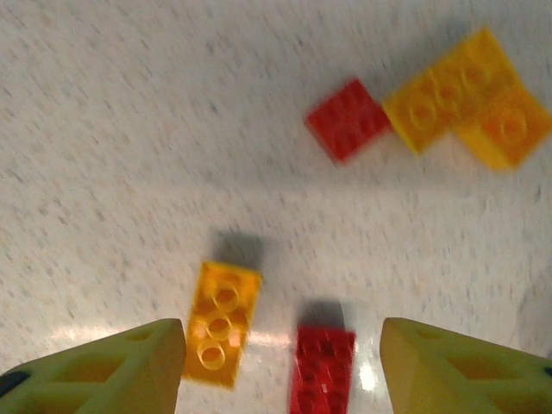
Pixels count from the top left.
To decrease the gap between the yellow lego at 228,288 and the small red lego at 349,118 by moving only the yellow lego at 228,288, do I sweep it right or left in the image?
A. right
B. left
A
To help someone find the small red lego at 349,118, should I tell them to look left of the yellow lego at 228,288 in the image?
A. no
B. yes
A
